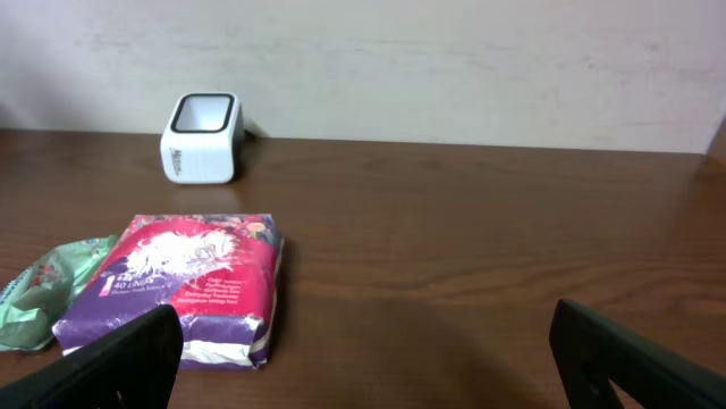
**How far away along the pointing direction is the white barcode scanner from the gripper fingertips, in centimetres? Leave out the unit.**
37.1

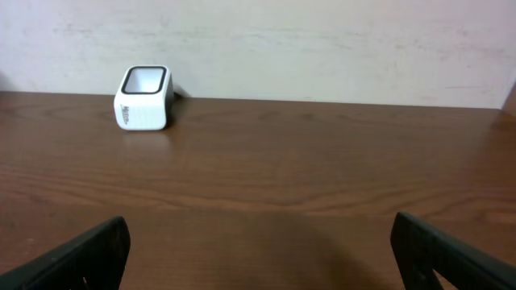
**How far away along the pointing direction is the white barcode scanner from the gripper fingertips, in centimetres? Leave out the unit.**
37.0

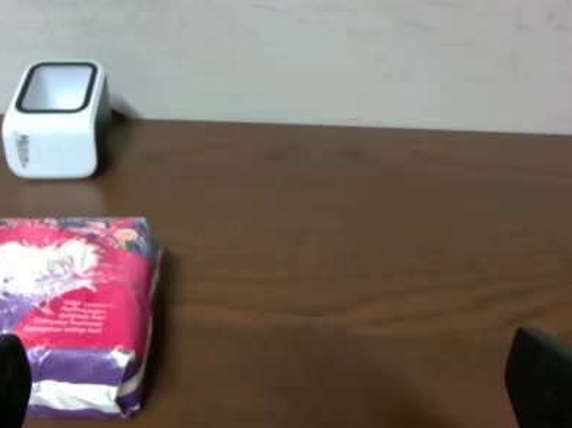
**How far away along the pointing direction is the white barcode scanner from the gripper fingertips, in centimetres? Leave out the unit.**
37.1

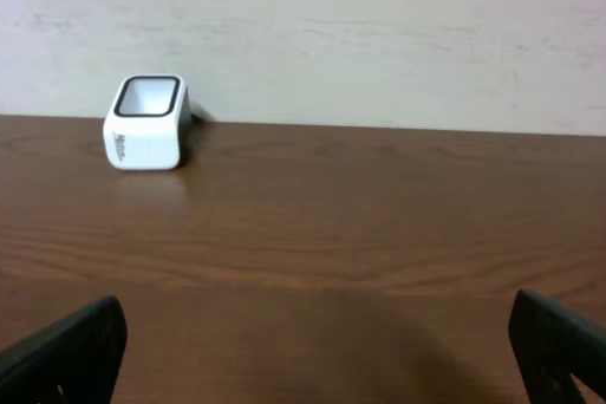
**How far away along the pointing direction is the white barcode scanner from the gripper fingertips, in centimetres? Leave out the unit.**
36.9

